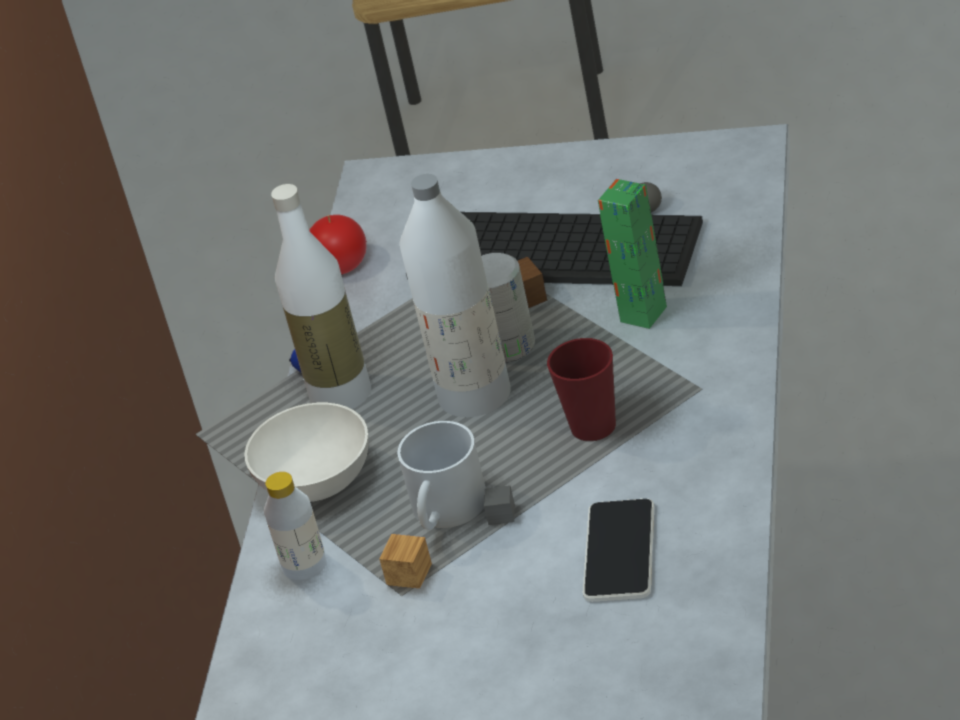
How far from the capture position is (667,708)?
102.38 inches

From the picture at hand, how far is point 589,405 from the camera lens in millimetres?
2897

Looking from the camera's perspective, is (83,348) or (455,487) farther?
(83,348)

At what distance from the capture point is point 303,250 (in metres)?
2.936

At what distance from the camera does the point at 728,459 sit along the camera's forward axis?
2.875 m

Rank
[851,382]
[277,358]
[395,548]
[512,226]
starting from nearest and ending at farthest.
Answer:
1. [395,548]
2. [512,226]
3. [851,382]
4. [277,358]

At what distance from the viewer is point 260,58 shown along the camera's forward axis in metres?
5.532

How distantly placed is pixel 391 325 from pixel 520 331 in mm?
201

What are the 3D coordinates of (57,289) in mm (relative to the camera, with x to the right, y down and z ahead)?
(-545, -91, 3301)

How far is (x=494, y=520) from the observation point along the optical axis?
285.6 centimetres

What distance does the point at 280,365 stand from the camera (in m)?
4.679

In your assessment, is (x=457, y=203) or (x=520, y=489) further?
(x=457, y=203)

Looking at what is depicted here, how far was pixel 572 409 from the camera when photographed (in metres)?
2.908

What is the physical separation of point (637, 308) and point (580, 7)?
1.738 metres

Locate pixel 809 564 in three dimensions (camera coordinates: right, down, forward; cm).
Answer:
(52.0, 32.3, 403.6)

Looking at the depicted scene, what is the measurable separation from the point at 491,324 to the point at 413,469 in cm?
22.6

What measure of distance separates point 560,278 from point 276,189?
0.433 metres

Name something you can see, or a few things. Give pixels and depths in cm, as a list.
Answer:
- bowl [310,448]: 300.5 cm
